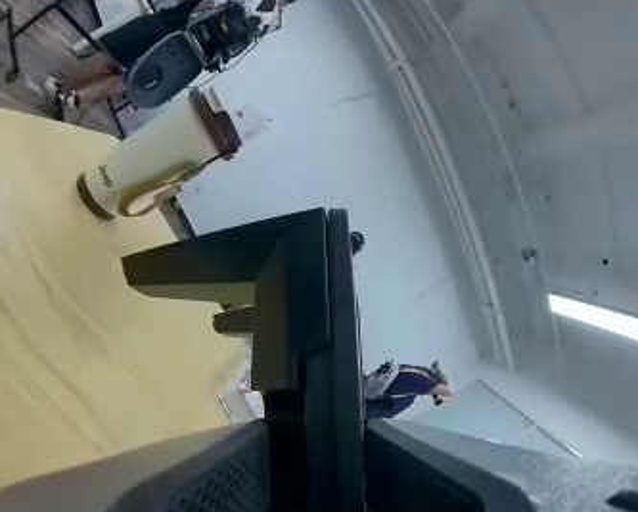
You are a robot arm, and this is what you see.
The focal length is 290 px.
Measure the point at (x=81, y=104) to the point at (x=221, y=415), straight line. Give it in m. The distance from the point at (x=81, y=104) to the point at (x=221, y=415) is 2.51 m.
Quick one: depth of the point at (x=221, y=415)? Give it in m. The z-distance from the camera to the point at (x=221, y=415) is 0.34 m.
Tell me how far into the scene the point at (x=460, y=428) sits, measured from the camera. Give it in m. The point at (x=460, y=428) lies at roughly 2.85 m from the camera.
In three-dimensional space, how far apart are the point at (x=460, y=428) and the point at (x=368, y=296)? Give it in m. In the real scene, the point at (x=460, y=428) and the point at (x=368, y=296) are separated by 1.93 m, point to point.
Relative to the camera, is the point at (x=464, y=365) farther off than the point at (x=81, y=104)? True or false? True.
Is the camera closer to the point at (x=280, y=357) than to the point at (x=368, y=296)? True or false? True.
